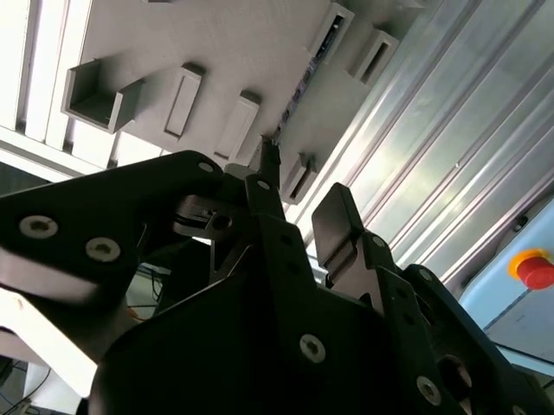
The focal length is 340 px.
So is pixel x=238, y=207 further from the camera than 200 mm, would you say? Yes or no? No
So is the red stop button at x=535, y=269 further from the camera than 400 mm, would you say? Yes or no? No
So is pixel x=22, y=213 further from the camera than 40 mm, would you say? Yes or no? Yes
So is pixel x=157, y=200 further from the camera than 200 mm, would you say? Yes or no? No
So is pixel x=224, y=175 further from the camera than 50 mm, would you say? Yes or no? Yes
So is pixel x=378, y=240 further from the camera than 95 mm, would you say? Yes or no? Yes
